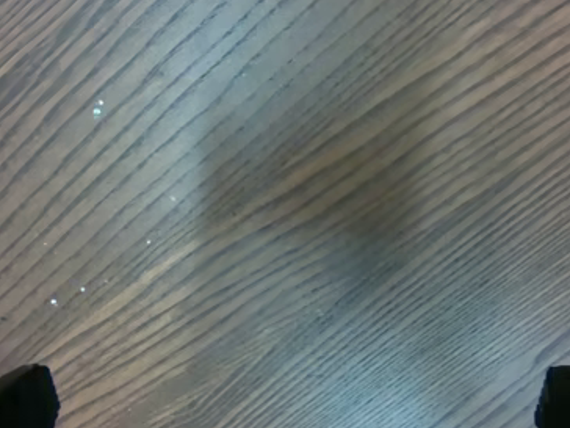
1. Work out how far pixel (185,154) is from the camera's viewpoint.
256 millimeters
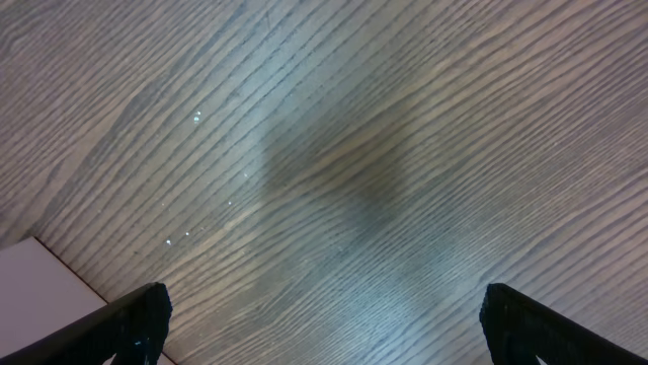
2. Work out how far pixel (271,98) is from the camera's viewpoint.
248 millimeters
